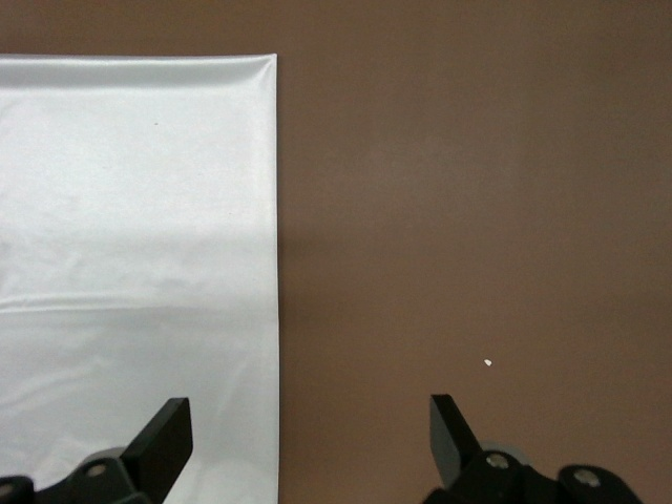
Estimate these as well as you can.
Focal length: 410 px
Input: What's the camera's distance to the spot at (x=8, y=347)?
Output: about 564 mm
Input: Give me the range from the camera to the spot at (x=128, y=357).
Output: about 565 mm
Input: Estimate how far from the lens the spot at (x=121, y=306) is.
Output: about 557 mm
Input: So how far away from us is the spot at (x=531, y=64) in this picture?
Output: about 518 mm
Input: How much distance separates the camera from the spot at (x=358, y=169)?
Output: about 535 mm
